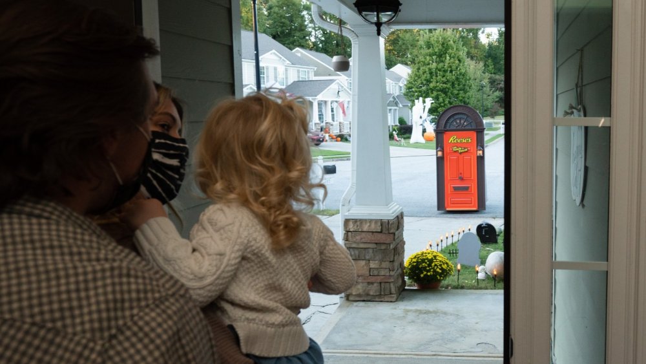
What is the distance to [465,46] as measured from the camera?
70.3ft

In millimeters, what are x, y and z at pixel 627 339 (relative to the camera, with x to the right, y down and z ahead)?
(761, 394, 1614)

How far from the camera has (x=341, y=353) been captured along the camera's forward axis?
16.6ft

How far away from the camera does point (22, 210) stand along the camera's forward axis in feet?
2.29

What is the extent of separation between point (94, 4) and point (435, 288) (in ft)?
20.0

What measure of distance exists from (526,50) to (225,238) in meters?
0.87

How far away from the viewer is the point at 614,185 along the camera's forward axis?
158cm

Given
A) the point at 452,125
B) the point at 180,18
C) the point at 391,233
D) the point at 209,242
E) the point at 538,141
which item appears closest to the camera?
the point at 209,242

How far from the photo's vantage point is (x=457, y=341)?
17.4 feet

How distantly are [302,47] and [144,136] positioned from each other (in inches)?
1135

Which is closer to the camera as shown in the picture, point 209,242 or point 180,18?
point 209,242

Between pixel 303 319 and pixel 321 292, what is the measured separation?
5.19 meters

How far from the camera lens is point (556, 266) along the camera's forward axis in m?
1.63

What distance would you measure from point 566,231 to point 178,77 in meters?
1.45

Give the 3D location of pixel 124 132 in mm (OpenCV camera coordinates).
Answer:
(-234, -59, 762)

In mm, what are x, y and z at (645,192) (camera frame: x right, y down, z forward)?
(780, 25, 1561)

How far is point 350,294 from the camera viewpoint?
6.53 metres

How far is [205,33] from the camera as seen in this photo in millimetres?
2551

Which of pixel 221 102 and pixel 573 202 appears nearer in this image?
pixel 221 102

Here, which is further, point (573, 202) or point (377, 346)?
point (377, 346)

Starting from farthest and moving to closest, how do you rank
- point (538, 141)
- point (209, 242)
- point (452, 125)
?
1. point (452, 125)
2. point (538, 141)
3. point (209, 242)

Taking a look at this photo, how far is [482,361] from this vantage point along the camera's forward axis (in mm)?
4797

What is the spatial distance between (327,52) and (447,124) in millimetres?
19165
